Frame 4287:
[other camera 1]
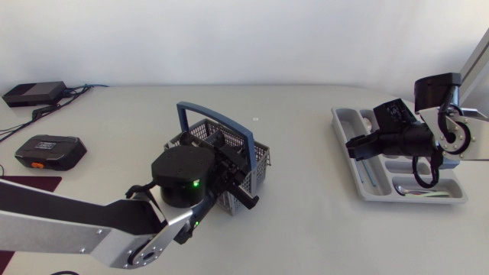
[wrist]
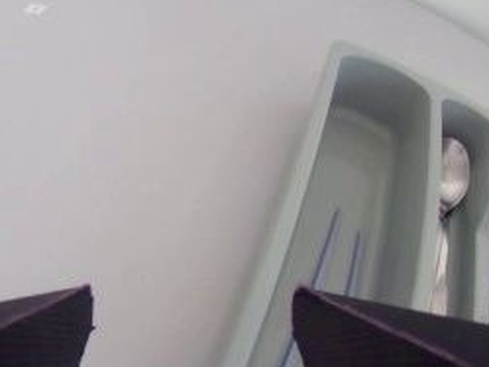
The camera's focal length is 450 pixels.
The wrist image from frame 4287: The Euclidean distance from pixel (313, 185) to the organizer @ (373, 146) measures 7 cm.
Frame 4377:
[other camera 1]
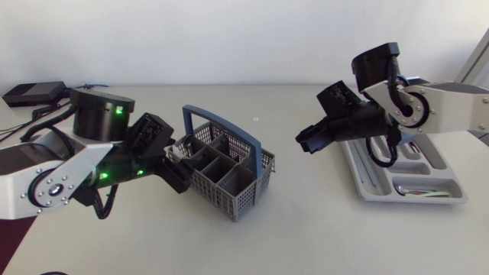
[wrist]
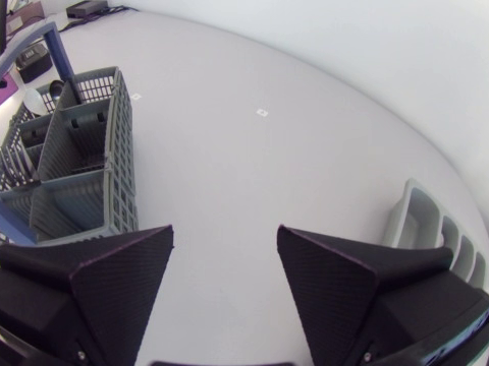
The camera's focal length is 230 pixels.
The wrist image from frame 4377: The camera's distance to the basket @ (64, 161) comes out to 20 cm.
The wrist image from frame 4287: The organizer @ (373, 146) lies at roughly 34 cm from the camera.
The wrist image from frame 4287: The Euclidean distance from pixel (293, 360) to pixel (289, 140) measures 16 cm.
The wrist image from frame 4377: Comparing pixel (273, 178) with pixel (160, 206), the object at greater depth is pixel (273, 178).
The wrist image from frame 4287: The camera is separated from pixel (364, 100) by 34 cm.
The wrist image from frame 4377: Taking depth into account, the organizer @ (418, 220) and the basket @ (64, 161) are 51 cm apart.
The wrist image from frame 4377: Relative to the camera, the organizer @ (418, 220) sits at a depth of 31 cm.
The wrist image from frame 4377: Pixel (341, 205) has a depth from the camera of 32 cm.
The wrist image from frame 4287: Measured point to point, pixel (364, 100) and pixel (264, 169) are 11 cm apart.
